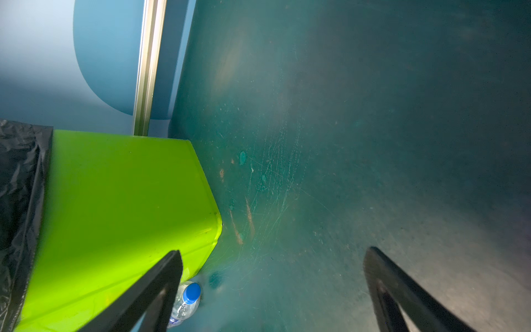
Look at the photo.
<question>To line the hand up with the blue-labelled bottle at x=188, y=302, how far left or right, and how far up or down?
Options: 143 millimetres to the left, 311 millimetres down | 143 millimetres to the right, 311 millimetres down | 143 millimetres to the left, 311 millimetres up | 143 millimetres to the right, 311 millimetres up</question>
<answer>143 millimetres to the left, 311 millimetres down</answer>
<question>Give the depth of the lime-green bin at x=120, y=212 relative to the camera.
Options: 254 millimetres | 54 millimetres | 553 millimetres | 117 millimetres</question>
<answer>254 millimetres</answer>
<question>Quick check: fingertips to the blue-labelled bottle at x=188, y=302, along the approach axis, how far?
Options: 63 millimetres | 138 millimetres</question>
<answer>138 millimetres</answer>
<question>does the gripper need to shift right to line up with the lime-green bin at x=120, y=212
Options: No | Yes</question>
<answer>No</answer>
